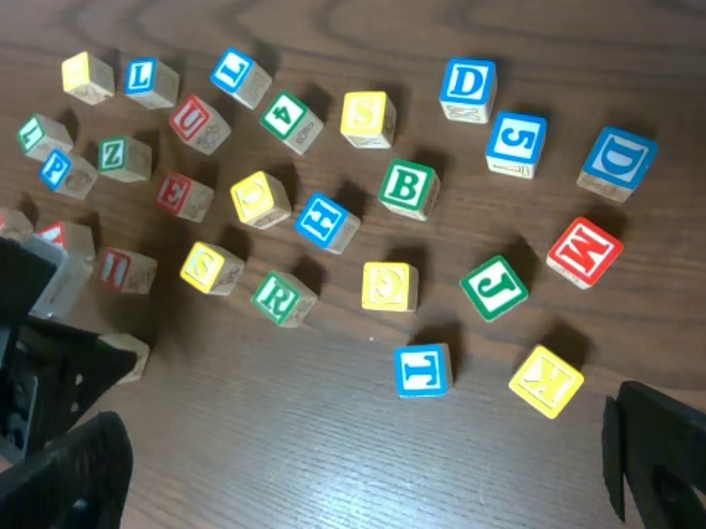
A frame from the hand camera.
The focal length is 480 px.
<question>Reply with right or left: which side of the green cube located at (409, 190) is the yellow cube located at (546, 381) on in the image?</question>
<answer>right</answer>
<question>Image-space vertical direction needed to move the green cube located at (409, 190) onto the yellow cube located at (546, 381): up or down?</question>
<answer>down</answer>
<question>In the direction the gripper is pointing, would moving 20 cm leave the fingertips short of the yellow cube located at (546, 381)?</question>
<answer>no</answer>
